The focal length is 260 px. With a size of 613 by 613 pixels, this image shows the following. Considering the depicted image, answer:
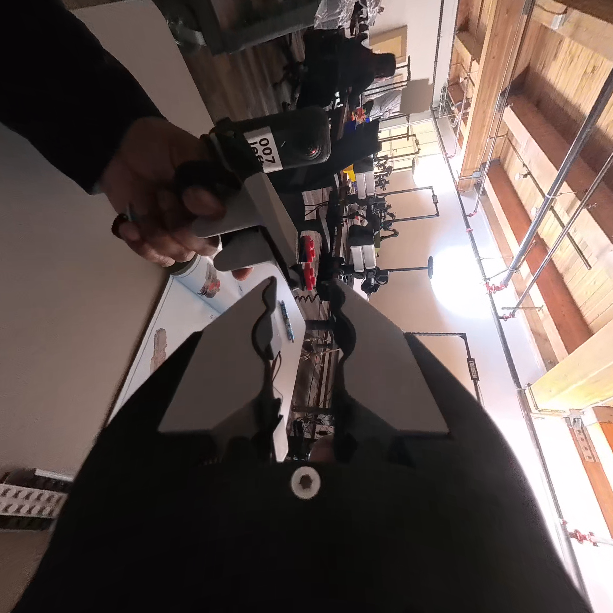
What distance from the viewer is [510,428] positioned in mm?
3207

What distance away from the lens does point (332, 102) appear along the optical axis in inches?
119.87

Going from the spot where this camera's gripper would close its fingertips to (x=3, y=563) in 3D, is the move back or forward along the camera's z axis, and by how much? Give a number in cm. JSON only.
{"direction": "forward", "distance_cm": 3.5}

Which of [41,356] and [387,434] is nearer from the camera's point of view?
[387,434]

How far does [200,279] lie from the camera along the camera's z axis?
13.86 inches

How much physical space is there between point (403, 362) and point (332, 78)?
356.0cm

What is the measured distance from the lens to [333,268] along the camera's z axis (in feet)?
4.738

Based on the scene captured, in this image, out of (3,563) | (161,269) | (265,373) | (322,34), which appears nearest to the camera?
(265,373)

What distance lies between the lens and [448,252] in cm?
498.2

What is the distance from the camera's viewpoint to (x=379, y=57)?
103.67 inches

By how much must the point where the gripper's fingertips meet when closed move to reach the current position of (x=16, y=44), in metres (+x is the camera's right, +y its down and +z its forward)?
(-0.177, -0.147, 0.005)

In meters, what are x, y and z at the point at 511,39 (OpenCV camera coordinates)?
(3.137, -4.083, 3.927)

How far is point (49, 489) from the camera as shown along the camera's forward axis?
21.4 cm

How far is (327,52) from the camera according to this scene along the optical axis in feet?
8.456

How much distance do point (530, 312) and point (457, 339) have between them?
1.115m

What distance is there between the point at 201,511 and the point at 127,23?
468 mm

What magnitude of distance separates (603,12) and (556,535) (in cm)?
524.9

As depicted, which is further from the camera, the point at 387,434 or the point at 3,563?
the point at 3,563

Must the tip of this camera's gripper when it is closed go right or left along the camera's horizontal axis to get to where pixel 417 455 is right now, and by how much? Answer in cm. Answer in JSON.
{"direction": "right", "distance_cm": 2.7}

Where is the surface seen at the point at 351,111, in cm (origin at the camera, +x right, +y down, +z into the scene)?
(49.8, -216.5, 285.7)

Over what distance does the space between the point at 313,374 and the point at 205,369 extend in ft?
13.200

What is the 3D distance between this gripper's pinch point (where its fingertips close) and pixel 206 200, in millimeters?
79

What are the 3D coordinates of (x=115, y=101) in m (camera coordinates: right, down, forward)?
(-0.135, -0.145, 0.182)

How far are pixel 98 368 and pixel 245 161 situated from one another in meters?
0.243

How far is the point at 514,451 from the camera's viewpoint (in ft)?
10.112

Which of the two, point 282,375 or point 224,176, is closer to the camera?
point 224,176

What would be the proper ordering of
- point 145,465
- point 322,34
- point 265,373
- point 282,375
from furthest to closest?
point 322,34, point 282,375, point 265,373, point 145,465
